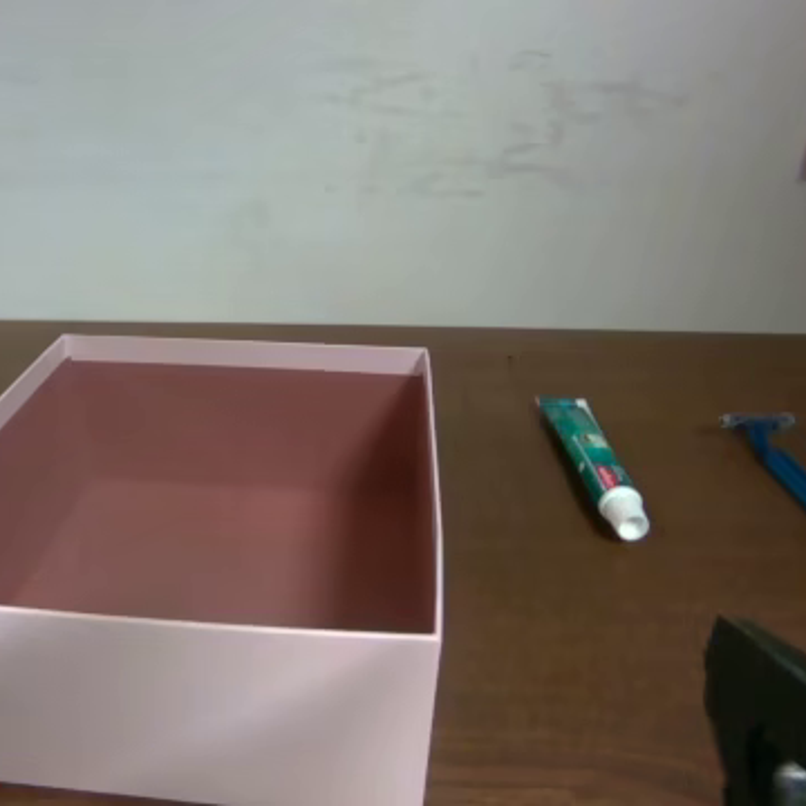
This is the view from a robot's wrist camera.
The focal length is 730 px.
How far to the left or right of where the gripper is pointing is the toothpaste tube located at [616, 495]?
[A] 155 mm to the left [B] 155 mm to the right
[B]
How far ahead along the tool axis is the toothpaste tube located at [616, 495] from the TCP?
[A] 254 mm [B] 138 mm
[A]
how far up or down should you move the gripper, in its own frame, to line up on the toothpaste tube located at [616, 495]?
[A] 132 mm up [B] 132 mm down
[B]
